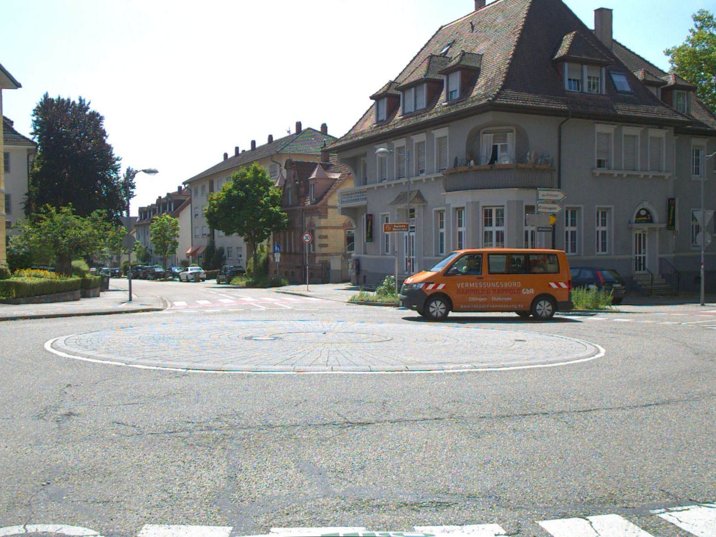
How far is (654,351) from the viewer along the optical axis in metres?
12.5

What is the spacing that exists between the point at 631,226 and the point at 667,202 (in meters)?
2.99

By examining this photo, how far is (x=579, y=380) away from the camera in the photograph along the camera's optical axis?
9.06 meters

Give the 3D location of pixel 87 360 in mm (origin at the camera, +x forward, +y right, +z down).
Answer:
(10198, -3852, 1253)

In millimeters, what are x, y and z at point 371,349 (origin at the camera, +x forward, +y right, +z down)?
(11666, 220, 1247)

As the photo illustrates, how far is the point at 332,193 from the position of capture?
5304 cm

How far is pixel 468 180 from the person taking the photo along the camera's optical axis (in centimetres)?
3285

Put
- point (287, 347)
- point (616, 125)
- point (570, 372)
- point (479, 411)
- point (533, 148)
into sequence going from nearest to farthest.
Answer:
point (479, 411) → point (570, 372) → point (287, 347) → point (533, 148) → point (616, 125)

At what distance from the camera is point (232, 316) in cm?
2092

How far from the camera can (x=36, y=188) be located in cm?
5406

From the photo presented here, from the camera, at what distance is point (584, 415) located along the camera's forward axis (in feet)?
23.1

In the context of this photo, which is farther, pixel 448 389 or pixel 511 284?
pixel 511 284

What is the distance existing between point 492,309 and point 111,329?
404 inches

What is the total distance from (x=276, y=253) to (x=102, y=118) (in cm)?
1790

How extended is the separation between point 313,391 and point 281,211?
51.3 meters

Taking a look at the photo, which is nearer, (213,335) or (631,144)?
(213,335)

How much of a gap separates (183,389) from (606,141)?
32065mm

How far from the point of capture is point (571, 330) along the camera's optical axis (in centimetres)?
1685

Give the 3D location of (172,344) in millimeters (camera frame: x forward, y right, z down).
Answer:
(12150, -3128, 1229)

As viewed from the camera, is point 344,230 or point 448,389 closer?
point 448,389

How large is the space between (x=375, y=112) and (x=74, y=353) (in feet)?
114

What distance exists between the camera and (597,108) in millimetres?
34578

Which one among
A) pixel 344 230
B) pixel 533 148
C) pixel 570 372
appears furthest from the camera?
pixel 344 230
